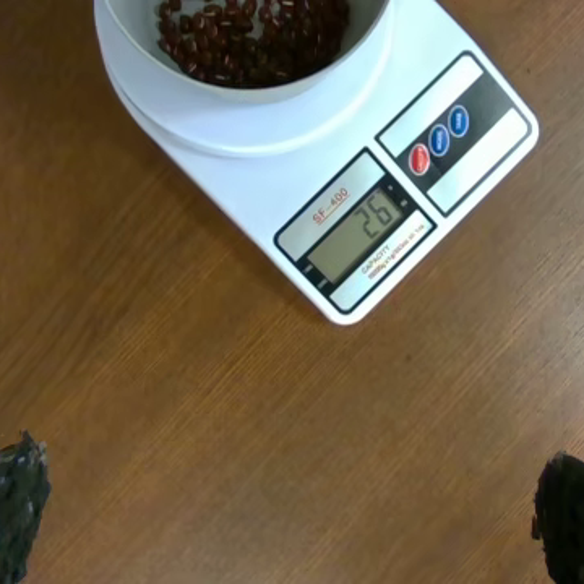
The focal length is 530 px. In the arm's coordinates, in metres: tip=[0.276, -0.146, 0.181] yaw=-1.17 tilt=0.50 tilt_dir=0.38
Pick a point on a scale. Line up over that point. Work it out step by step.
Scale: pixel (349, 169)
Going straight down, the gripper lands at: (293, 369)
Gap right in the image ≈ 0.027 m
Gap up in the image ≈ 0.104 m
Image right, in the arm's axes = (cos(yaw), sin(yaw)) = (cos(-1.17), sin(-1.17)) = (0.390, -0.921)
Image up, in the arm's axes = (-sin(yaw), cos(yaw)) = (0.921, 0.390)
Move = gap right × image right + gap up × image up = 0.027 × (0.390, -0.921) + 0.104 × (0.921, 0.390) = (0.106, 0.016) m
Goal = tip + move = (0.276, -0.146) + (0.106, 0.016) = (0.382, -0.130) m
Length of the move = √(0.106² + 0.016²) = 0.107 m
Lined up before moving (within 0.02 m)? 0.107 ≥ 0.02, so no
